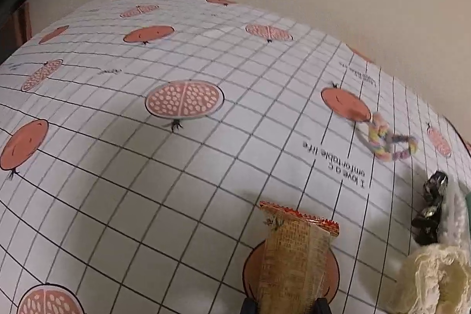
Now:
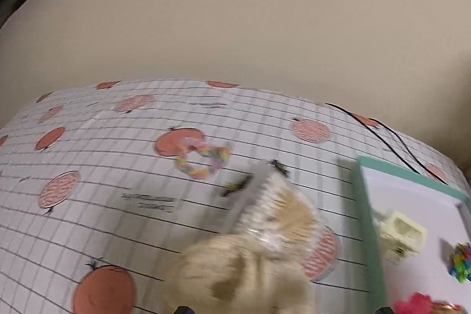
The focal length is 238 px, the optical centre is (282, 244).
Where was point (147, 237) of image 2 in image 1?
[344, 209]
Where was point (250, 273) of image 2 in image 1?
[466, 281]
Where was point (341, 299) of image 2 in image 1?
hidden
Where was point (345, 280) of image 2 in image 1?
hidden
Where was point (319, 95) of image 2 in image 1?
[437, 104]
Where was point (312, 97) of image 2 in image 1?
[431, 103]
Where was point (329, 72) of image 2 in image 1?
[454, 90]
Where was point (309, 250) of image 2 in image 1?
hidden
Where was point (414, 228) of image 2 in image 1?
out of view
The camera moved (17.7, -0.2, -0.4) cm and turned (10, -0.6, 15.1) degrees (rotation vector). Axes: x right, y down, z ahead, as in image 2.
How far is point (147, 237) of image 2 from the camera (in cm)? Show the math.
In image 1: (344, 209)
Lens distortion: too large to triangulate
Depth ≈ 19.9 cm
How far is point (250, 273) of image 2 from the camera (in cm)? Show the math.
In image 1: (466, 281)
Lens distortion: too large to triangulate
Depth ≈ 14.7 cm
